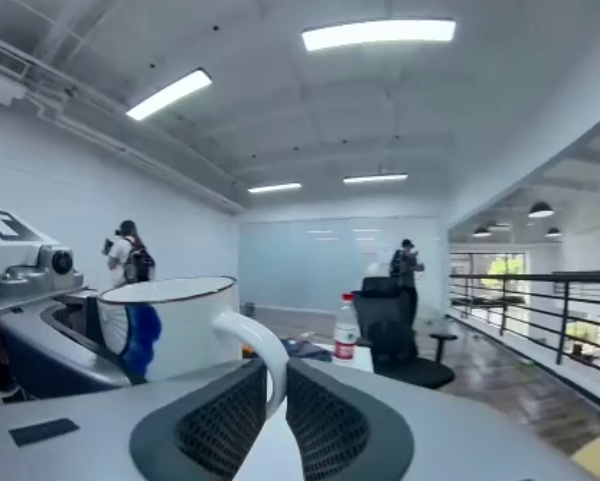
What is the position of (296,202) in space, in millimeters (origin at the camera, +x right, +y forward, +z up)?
(-95, 6107, 1061)

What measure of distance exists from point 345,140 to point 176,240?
4.377 metres

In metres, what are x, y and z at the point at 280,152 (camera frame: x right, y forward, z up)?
(-0.458, 5.203, 2.188)

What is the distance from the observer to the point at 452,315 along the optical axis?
434.7 cm

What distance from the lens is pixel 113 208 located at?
3017 millimetres

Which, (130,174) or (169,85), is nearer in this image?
(169,85)

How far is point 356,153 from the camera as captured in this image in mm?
4725

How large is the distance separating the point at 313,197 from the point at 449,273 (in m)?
3.957

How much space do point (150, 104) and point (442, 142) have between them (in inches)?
207.89

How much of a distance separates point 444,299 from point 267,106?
557.3 centimetres

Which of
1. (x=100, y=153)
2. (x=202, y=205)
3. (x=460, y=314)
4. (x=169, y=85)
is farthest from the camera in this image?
(x=202, y=205)

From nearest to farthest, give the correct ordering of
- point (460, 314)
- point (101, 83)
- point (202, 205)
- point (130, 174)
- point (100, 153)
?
point (101, 83), point (100, 153), point (130, 174), point (460, 314), point (202, 205)

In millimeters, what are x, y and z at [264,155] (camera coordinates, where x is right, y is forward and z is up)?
(-860, 5242, 2146)

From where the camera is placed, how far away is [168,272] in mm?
4133

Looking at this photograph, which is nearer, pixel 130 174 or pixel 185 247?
pixel 130 174

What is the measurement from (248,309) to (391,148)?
4824mm

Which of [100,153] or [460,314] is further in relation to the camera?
[460,314]

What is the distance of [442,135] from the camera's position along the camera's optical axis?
4.096 metres

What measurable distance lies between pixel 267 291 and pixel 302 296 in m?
0.998

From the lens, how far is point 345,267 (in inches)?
214.21

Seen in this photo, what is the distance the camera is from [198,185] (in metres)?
4.435

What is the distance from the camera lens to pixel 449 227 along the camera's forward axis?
481.1 centimetres

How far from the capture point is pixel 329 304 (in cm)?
539.4
